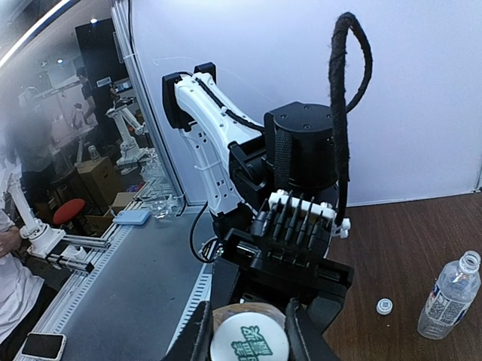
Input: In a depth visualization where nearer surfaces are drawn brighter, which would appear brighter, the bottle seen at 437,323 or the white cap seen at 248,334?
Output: the white cap
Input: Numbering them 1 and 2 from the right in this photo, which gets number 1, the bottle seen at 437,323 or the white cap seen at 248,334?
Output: the bottle
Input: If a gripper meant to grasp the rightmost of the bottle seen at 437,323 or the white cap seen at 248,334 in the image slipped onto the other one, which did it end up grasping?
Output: the white cap
